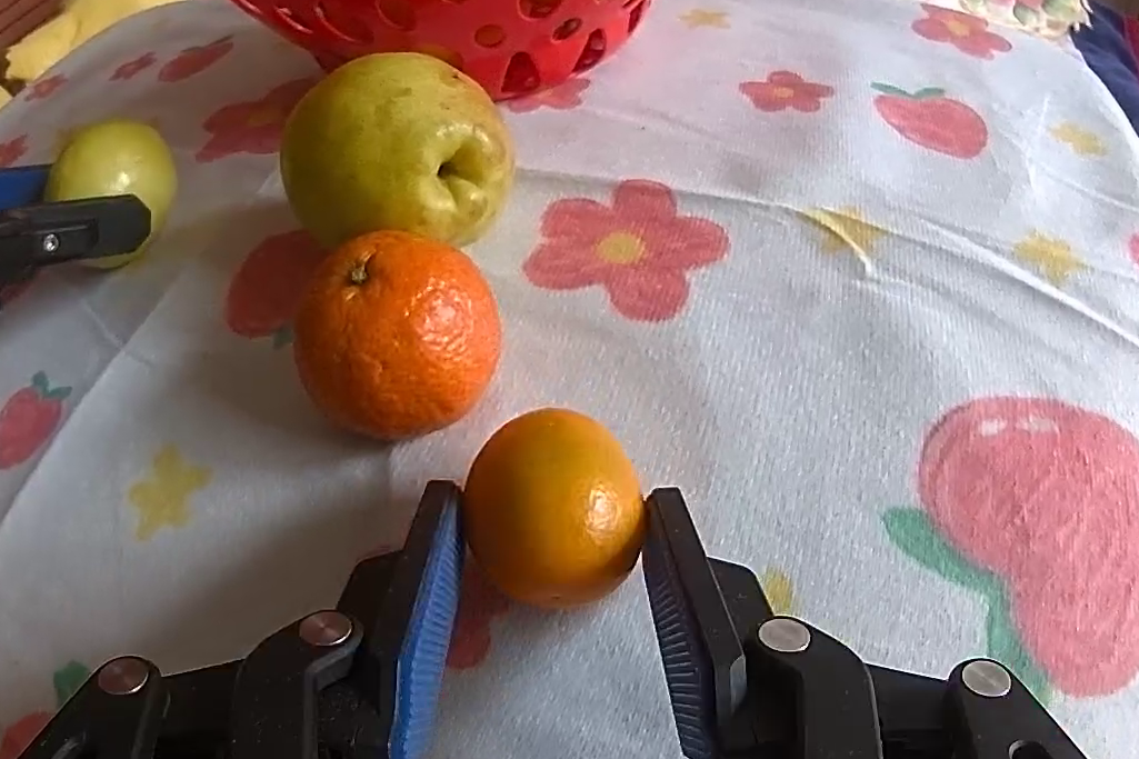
Operator: If a horizontal line sweeps up the photo from its bottom edge, which would it touch first, the bigger orange at (398, 333) or the small orange at (556, 508)?
Robot: The small orange.
Operator: If each object's y is its pixel distance from the top edge of the image, which is farther from zero, the bigger orange at (398, 333) or the small orange at (556, 508)?
Robot: The small orange.
